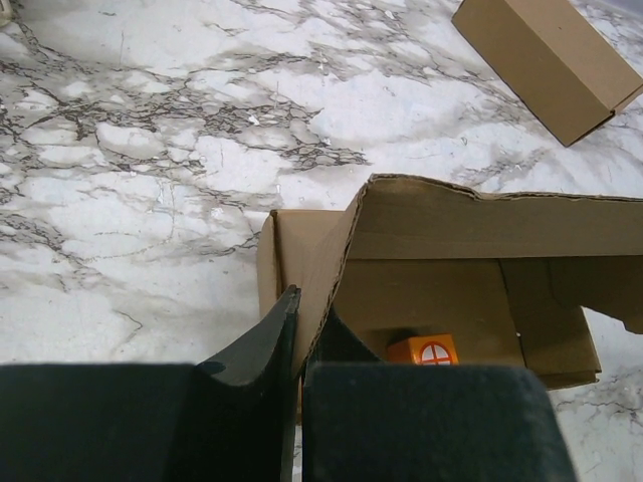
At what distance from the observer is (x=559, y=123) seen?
1.251ft

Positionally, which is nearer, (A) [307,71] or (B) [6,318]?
(B) [6,318]

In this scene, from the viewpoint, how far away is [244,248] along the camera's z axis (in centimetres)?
24.2

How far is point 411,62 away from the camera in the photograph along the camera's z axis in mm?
365

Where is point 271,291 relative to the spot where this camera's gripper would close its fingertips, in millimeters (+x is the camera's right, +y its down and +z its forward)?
(-20, 5, 51)

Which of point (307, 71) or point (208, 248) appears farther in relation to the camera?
point (307, 71)

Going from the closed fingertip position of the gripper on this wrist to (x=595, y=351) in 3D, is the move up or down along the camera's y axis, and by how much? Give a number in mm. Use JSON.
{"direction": "down", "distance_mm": 43}

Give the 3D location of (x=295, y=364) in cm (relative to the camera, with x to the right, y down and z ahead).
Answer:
(-0.6, 2.4, 8.2)

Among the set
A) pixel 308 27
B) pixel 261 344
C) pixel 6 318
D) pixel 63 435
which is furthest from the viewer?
pixel 308 27

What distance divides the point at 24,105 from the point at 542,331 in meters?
0.35

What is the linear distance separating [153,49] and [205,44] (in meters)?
0.04

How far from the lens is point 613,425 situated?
0.916 ft

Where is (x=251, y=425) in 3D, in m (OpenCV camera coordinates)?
(-0.009, 0.023, 0.051)

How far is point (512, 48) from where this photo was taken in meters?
0.38

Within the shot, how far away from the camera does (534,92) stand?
384mm

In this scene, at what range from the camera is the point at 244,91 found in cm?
28.9

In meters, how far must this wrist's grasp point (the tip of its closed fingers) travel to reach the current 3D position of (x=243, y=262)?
0.10

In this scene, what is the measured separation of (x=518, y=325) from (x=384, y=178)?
0.708 ft

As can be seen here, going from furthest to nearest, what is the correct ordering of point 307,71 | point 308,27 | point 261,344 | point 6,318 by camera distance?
point 308,27 → point 307,71 → point 6,318 → point 261,344

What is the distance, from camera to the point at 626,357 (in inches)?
12.13

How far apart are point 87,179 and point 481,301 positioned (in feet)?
0.86

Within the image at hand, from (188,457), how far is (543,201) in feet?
0.42

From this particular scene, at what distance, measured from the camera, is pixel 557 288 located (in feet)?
0.79

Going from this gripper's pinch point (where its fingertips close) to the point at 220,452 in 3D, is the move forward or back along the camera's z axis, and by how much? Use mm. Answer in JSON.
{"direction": "back", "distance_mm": 108}

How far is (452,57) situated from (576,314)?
27.7 centimetres

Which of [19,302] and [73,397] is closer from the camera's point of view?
[73,397]

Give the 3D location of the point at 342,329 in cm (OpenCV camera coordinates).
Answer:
(0.4, 2.1, 9.9)
